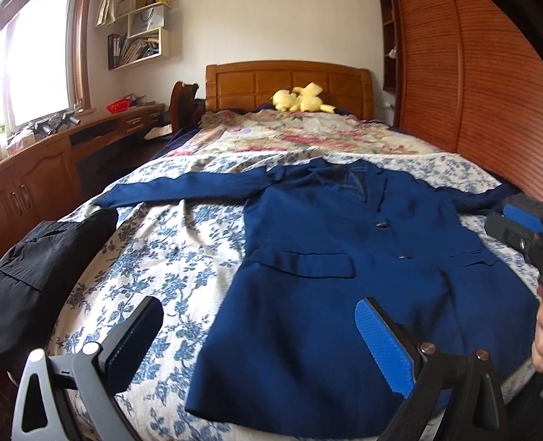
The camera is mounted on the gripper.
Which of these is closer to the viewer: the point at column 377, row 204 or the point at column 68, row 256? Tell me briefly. The point at column 68, row 256, by the look of it.
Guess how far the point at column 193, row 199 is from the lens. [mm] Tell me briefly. Approximately 465 millimetres.
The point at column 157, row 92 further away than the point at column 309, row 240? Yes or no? Yes.
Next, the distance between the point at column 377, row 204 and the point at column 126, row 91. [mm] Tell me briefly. I get 2347 millimetres.
